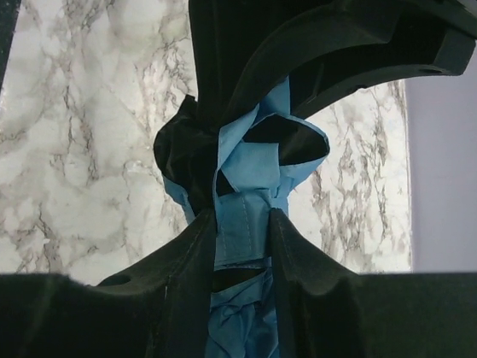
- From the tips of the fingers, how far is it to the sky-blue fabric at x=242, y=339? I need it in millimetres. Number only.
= 49
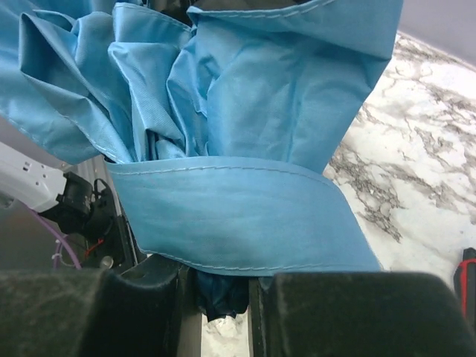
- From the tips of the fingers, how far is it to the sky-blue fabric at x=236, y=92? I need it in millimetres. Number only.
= 68
